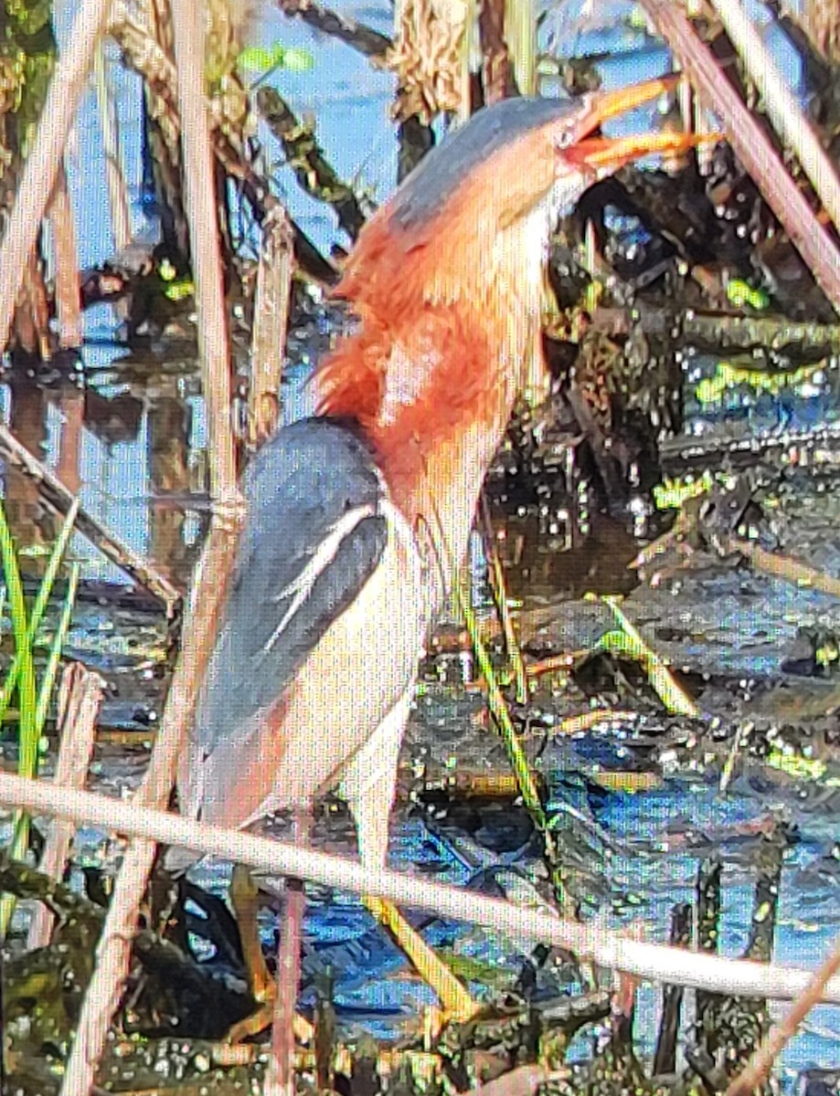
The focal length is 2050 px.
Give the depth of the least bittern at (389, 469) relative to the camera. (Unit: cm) 61.3
